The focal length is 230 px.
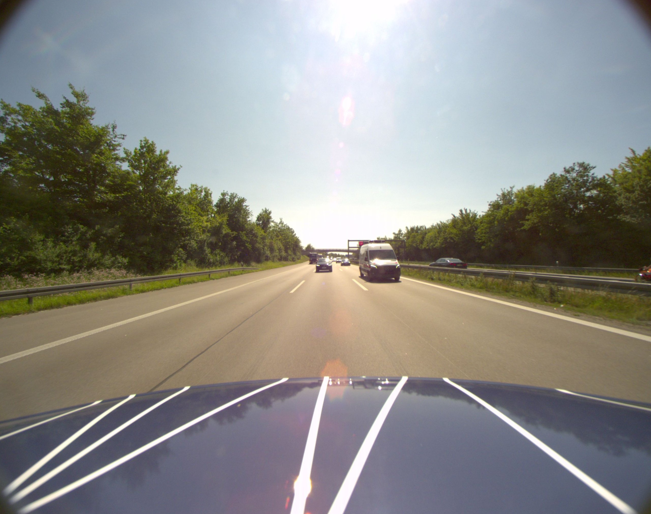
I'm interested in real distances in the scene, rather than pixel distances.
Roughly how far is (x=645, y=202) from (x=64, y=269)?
4248 centimetres

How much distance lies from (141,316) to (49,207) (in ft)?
39.0

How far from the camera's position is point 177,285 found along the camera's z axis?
15556mm

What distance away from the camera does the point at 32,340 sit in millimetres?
5321

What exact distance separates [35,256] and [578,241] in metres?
46.2

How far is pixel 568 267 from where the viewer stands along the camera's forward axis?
24.9m

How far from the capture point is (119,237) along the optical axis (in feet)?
54.1

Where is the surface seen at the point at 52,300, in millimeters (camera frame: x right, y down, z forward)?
(-10654, 1699, 9050)

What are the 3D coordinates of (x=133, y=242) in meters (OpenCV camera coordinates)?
(-15.14, -1.08, 18.31)

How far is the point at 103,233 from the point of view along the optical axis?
597 inches

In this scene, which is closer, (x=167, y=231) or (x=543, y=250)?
(x=167, y=231)

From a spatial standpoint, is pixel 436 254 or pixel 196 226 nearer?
pixel 196 226

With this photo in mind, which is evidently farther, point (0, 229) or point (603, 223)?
point (603, 223)

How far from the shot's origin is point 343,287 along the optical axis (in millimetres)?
12905

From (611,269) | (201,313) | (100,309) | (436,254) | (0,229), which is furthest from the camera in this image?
(436,254)

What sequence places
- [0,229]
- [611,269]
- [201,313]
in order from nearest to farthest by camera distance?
[201,313] → [0,229] → [611,269]

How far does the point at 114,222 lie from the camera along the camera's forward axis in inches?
651

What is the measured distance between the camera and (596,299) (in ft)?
20.6

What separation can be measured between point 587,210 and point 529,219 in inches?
291

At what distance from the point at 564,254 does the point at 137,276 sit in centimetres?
4430

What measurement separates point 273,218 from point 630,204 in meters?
60.4

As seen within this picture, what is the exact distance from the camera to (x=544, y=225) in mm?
31386

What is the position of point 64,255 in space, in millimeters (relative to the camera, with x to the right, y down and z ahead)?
(-14303, -78, 12740)
